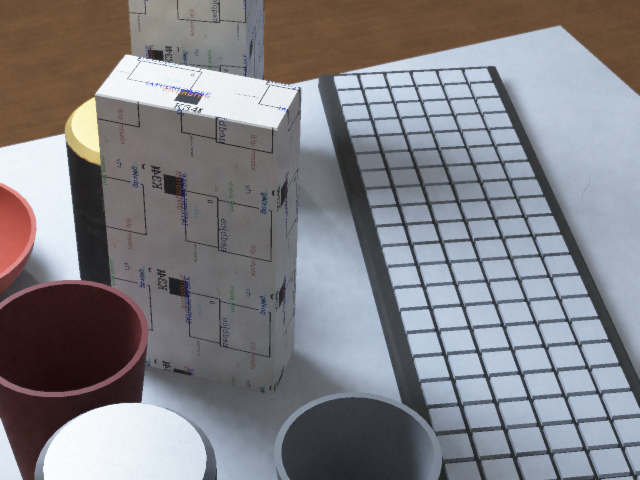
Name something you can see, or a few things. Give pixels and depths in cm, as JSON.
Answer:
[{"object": "box", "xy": [204, 215], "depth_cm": 66.6}]

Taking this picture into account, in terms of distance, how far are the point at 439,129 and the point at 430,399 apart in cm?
25.1

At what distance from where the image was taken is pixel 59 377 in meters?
0.679

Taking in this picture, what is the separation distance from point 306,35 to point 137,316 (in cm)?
173.1

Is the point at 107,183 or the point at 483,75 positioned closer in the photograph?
the point at 107,183

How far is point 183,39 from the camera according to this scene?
78.7 centimetres

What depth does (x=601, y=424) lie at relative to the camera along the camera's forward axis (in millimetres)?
701

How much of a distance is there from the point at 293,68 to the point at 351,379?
5.048ft

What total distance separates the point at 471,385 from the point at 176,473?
22.4 cm

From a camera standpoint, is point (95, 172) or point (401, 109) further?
point (401, 109)

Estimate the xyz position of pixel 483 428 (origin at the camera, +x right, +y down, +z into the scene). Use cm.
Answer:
(8.5, 9.8, 69.8)

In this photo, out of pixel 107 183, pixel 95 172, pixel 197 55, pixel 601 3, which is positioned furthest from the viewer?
pixel 601 3

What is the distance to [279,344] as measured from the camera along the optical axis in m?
0.720

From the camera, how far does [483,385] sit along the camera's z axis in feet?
2.364

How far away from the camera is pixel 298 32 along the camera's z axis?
2329mm

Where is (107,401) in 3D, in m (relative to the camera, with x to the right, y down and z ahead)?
(-0.096, 0.073, 0.608)

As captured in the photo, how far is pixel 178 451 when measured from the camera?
1.821 feet

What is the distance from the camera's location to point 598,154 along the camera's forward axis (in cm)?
91.8
